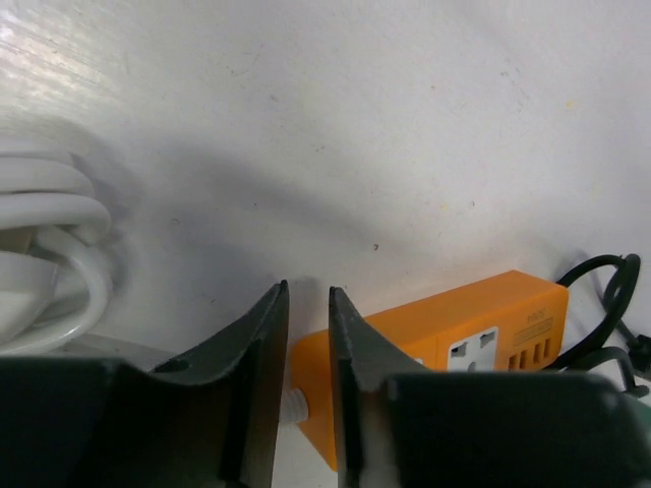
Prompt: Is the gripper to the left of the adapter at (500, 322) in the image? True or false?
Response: true

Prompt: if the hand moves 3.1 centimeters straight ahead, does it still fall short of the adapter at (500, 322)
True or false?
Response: false

